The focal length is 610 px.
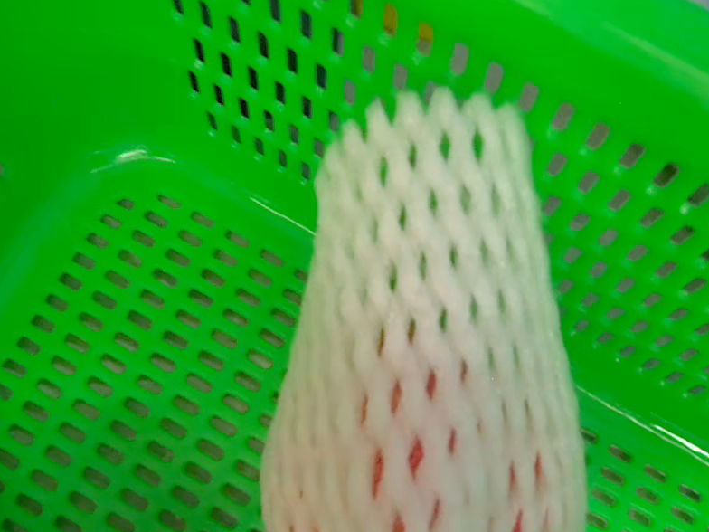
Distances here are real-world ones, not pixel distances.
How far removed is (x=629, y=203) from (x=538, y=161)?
0.066ft

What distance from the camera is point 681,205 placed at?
11.1cm

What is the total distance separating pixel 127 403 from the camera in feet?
0.580

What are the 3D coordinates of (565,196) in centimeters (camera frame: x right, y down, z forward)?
(4.6, -1.4, 12.7)

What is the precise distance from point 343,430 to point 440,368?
18 mm

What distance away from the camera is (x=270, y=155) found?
0.176 m

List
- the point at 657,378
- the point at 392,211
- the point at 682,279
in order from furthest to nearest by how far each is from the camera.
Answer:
the point at 657,378 → the point at 682,279 → the point at 392,211

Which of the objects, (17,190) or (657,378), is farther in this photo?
(17,190)

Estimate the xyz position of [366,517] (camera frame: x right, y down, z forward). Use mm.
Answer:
(2, 35, 88)

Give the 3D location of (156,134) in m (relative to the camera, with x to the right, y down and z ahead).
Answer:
(-0.055, -0.034, 0.188)

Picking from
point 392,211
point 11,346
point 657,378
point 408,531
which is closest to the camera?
point 408,531

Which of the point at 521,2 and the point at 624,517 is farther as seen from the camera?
the point at 624,517

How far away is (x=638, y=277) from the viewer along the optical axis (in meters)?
0.135

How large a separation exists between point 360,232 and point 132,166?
4.37 inches

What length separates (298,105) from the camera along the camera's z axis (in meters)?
0.154

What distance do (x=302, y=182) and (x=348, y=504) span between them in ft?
0.336

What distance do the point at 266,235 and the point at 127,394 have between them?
5.7cm

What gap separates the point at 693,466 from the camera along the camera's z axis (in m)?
0.167

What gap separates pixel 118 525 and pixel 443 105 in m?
0.134

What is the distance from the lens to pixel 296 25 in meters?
0.133

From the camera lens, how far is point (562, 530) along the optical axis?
0.097 m

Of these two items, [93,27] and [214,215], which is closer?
[93,27]

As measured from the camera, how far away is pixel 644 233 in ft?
0.403
